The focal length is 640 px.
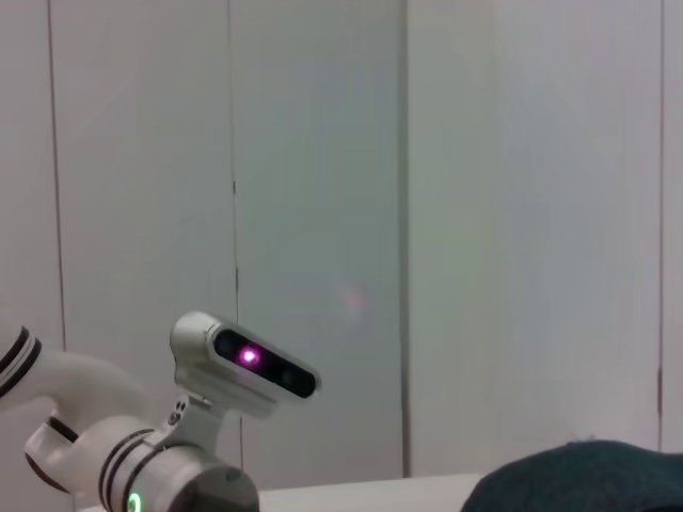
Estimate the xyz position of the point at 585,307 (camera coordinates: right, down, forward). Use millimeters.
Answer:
(257, 54, 706)

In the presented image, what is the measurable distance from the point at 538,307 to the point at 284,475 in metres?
0.761

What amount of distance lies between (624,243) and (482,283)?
1.033 ft

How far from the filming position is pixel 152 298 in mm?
1283

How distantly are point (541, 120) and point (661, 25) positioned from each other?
0.204m

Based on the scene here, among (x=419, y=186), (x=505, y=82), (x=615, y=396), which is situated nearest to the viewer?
(x=615, y=396)

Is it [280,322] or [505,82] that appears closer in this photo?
[505,82]

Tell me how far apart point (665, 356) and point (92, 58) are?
1111mm

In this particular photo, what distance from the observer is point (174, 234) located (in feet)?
4.179

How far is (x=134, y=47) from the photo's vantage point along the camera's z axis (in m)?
1.241

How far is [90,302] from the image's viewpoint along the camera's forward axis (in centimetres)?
127.7

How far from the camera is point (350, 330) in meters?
1.307

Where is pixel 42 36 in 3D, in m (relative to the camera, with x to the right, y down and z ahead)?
(-0.577, -0.417, 1.228)

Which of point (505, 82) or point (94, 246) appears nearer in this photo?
point (505, 82)

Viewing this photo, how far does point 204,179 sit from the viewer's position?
1.268 metres

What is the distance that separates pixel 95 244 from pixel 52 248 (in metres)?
0.080

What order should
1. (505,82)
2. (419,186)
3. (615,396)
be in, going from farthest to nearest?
1. (419,186)
2. (505,82)
3. (615,396)

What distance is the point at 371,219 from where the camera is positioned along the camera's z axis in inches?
50.80

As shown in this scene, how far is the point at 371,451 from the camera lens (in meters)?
1.334

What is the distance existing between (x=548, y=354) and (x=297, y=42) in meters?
0.791

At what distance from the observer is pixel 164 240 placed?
4.179 ft

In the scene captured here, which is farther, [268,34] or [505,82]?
[268,34]

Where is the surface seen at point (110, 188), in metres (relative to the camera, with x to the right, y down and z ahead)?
(-0.461, -0.135, 1.259)
